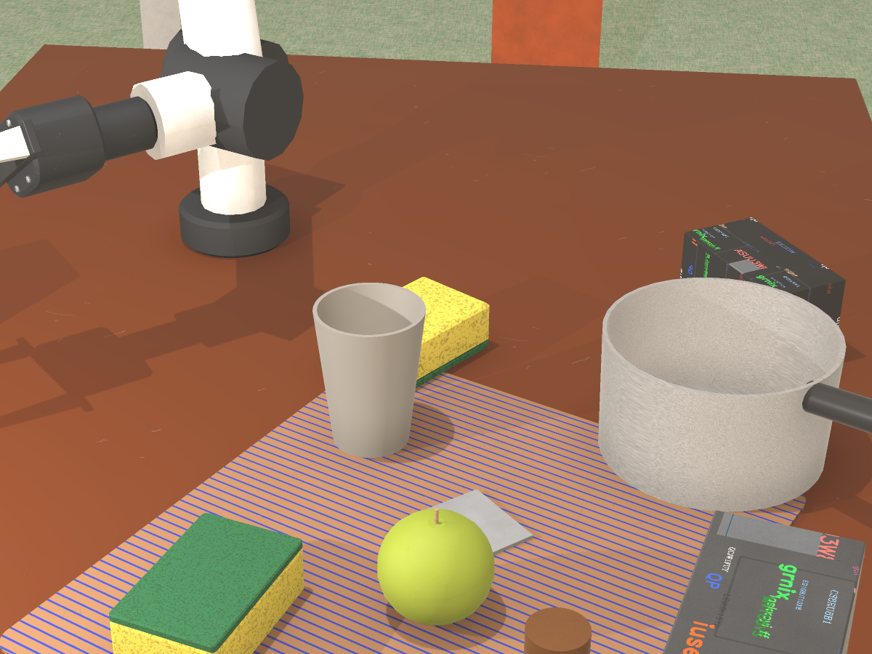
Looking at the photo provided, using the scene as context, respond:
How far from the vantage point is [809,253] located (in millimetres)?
1445

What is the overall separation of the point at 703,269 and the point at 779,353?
0.421ft

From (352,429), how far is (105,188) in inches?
21.29

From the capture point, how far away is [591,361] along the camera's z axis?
1273 millimetres

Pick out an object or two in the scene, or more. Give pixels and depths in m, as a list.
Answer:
- cup (370, 364): 1.096 m
- pot (723, 357): 1.217 m

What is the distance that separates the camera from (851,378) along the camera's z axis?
125.3cm

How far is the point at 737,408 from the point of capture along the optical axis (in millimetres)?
1048

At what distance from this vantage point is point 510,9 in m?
3.579

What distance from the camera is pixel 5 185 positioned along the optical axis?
61.41 inches

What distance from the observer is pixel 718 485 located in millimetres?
1081

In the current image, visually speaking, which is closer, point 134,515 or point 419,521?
point 419,521

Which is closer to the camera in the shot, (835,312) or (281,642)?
(281,642)

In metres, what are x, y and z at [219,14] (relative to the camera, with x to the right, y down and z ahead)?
(-0.165, -0.238, 1.204)

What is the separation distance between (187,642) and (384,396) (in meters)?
0.264

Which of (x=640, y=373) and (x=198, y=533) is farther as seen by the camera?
(x=640, y=373)

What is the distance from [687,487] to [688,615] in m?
0.549

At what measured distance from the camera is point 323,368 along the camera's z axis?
1.125 m

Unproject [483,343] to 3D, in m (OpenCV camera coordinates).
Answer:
(0.039, 0.013, 1.280)
